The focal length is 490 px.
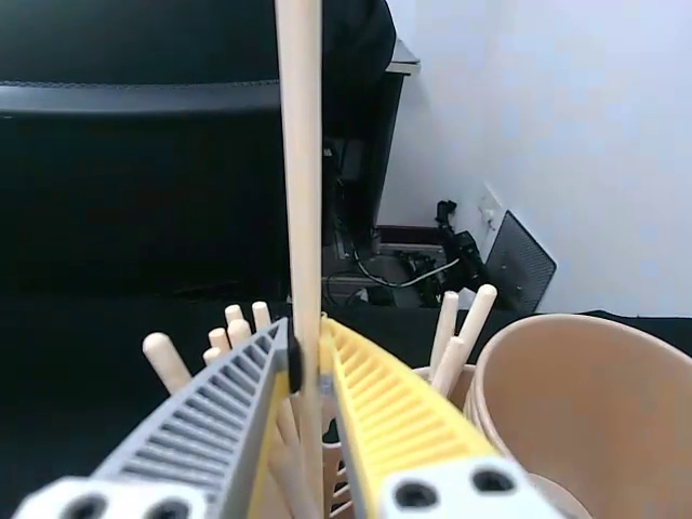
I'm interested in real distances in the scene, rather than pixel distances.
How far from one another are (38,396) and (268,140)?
241 mm

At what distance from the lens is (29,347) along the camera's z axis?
1.125ft

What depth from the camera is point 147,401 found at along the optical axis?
0.32 metres

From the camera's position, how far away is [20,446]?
28.6 cm

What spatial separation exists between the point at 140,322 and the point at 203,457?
319mm

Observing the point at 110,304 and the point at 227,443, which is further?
the point at 110,304

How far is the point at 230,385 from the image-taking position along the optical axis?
98 millimetres

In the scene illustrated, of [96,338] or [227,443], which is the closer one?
[227,443]

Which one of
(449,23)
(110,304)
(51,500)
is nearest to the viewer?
(51,500)

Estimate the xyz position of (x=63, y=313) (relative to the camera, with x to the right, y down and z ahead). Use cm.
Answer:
(-20.5, 4.5, 37.3)

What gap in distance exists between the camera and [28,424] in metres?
0.30

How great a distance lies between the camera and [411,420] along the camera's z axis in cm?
9.2

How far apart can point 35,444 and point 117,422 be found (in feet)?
0.15

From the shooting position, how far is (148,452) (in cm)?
8.1

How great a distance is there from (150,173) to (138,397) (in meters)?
0.17

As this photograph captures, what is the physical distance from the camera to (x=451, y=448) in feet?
0.28

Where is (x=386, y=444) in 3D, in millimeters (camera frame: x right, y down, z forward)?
(9, 34, 87)

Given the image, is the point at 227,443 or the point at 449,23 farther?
the point at 449,23

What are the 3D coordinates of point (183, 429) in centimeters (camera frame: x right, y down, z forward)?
(-2.6, 3.1, 8.6)

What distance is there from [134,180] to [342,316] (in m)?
0.20

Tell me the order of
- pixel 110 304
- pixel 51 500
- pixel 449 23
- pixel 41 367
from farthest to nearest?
pixel 449 23, pixel 110 304, pixel 41 367, pixel 51 500

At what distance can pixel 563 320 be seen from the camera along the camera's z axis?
0.601 feet
